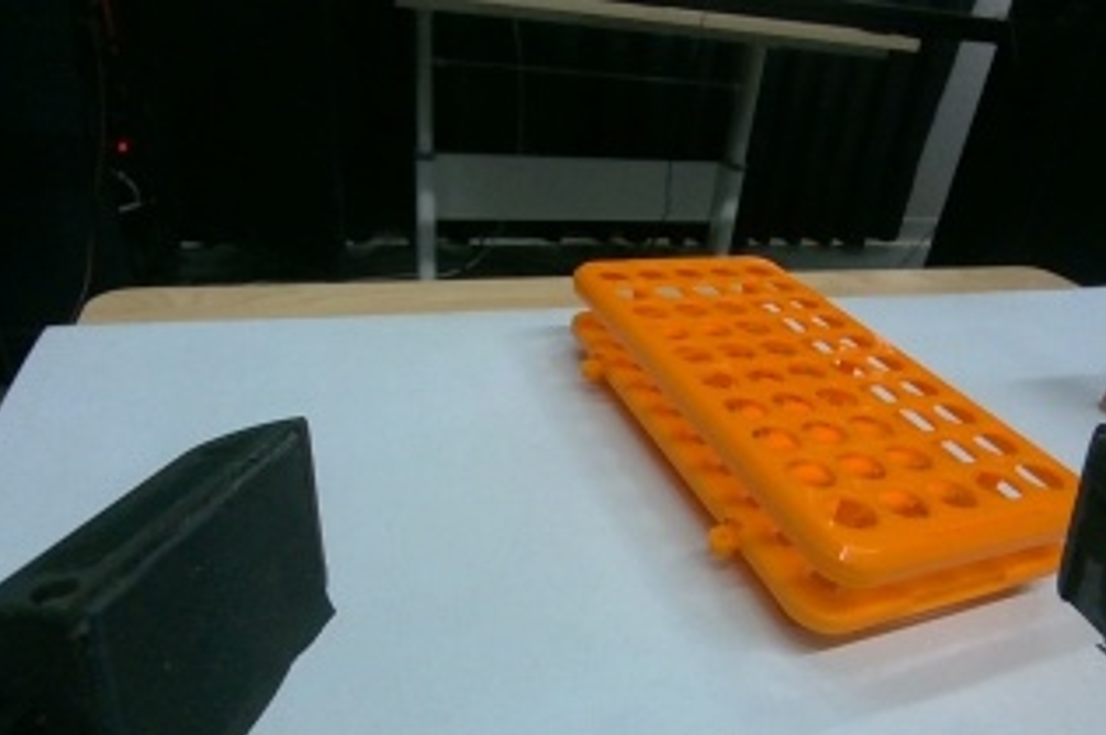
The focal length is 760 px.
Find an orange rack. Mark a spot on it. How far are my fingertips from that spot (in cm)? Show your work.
Where the fingertips would meet: pixel (684, 471), depth ≈ 11.4 cm
Orange rack: pixel (883, 498), depth ≈ 25.9 cm
Forward = object depth - fingertip depth = 25.9 - 11.4 = 14.5 cm
Right of the fingertips ≈ 8.1 cm
Down from the fingertips ≈ 1.9 cm
Total distance = √(forward² + right² + down²) = √(14.5² + 8.1² + 1.9²) = 16.7 cm
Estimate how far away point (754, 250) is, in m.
2.501
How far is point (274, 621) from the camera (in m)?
0.077
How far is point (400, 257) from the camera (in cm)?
207.8
